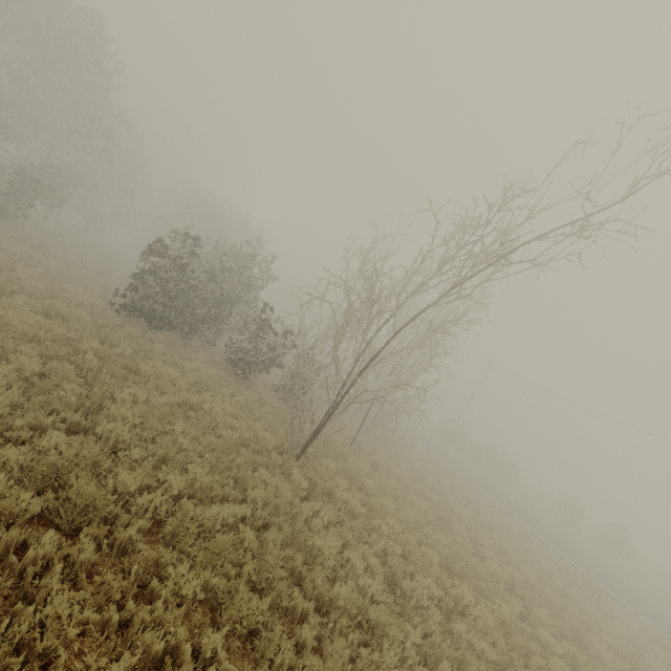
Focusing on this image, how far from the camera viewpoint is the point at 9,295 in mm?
11484

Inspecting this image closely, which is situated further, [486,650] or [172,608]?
[486,650]

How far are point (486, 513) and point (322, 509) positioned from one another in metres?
13.4

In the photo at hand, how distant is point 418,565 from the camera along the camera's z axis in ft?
26.6

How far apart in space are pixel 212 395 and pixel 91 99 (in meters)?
30.2

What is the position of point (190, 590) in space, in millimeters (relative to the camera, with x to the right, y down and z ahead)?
(-1904, 3347, 4398)

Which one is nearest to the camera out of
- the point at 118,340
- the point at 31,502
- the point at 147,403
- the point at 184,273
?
the point at 31,502

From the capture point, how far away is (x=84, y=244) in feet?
101

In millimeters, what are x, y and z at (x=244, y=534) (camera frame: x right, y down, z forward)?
(-1583, 3468, 5855)

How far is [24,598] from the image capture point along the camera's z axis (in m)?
3.53

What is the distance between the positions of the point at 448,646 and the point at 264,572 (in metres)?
3.78

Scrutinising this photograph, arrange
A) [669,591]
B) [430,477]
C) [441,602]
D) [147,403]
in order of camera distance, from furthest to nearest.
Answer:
[669,591]
[430,477]
[147,403]
[441,602]

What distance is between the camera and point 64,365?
7.62 meters

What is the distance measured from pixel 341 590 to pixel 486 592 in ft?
19.5

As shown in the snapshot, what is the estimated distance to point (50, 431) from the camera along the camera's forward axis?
5.75m

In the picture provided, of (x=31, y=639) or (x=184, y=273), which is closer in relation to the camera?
(x=31, y=639)

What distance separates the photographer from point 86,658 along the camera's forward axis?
3.39 meters

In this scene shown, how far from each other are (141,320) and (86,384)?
940 centimetres

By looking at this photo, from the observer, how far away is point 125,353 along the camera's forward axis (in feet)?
36.1

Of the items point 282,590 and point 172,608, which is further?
point 282,590

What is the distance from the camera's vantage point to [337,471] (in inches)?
471

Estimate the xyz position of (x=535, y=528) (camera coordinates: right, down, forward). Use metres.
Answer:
(12.36, 11.97, 20.77)

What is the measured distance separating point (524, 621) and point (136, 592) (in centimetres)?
1027
